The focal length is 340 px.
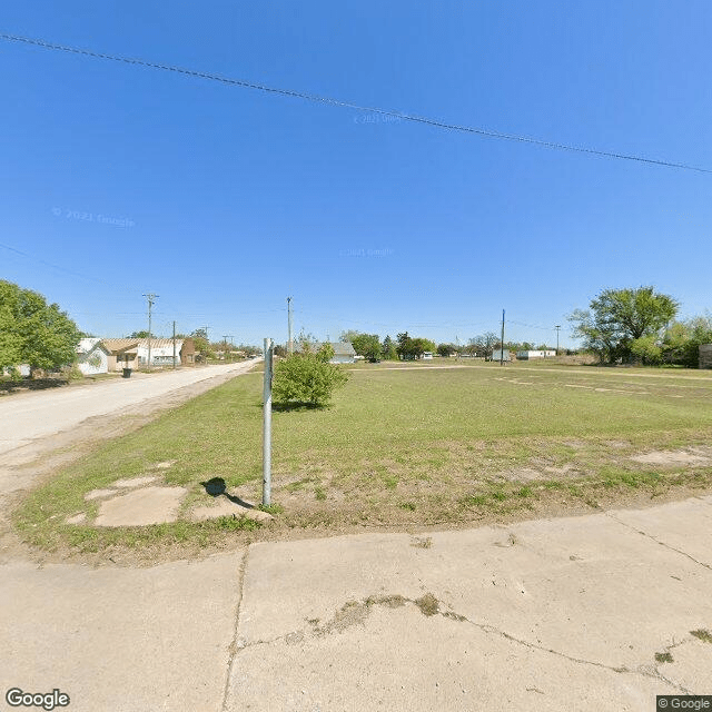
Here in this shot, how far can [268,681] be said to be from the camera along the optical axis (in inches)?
74.4

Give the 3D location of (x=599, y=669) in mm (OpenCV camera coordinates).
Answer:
(1423, 1834, 1969)

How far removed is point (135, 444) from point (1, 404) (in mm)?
13869

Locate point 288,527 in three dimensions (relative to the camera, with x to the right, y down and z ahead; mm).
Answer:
(-735, 1876, 3670)

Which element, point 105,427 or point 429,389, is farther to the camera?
point 429,389

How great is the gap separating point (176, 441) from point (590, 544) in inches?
298

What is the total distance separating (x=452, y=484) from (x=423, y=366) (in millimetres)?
49900

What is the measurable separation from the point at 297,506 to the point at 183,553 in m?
1.36

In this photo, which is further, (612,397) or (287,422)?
(612,397)

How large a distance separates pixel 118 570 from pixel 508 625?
320cm

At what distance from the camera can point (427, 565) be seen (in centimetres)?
297

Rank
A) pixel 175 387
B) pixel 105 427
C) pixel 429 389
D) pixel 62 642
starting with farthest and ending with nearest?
1. pixel 175 387
2. pixel 429 389
3. pixel 105 427
4. pixel 62 642

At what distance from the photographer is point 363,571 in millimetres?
2895

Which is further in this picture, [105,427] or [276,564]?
[105,427]

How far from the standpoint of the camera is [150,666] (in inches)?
77.7

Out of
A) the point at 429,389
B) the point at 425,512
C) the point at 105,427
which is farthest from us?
the point at 429,389

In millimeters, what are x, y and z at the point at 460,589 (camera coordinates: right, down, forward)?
(824, 1845, 2662)

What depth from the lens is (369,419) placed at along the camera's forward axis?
9.94 meters

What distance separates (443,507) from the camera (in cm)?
412

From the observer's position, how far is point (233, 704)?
1.75 m

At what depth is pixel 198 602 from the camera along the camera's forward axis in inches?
99.7

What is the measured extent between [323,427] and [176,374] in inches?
1424

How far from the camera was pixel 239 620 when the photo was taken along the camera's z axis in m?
2.35
